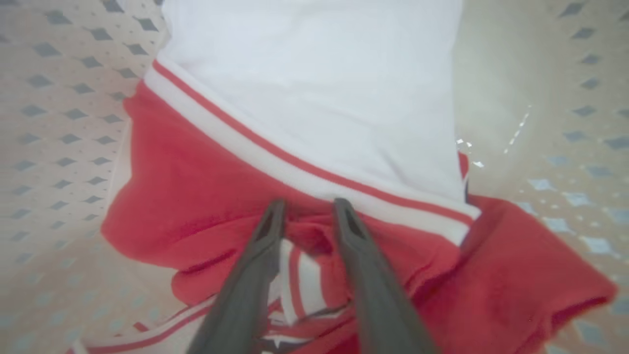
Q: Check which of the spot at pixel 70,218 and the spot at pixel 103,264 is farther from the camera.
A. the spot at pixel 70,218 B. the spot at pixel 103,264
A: B.
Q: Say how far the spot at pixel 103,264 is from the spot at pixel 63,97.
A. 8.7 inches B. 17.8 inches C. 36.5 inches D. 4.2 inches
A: D.
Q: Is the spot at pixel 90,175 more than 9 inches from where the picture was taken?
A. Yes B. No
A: B.
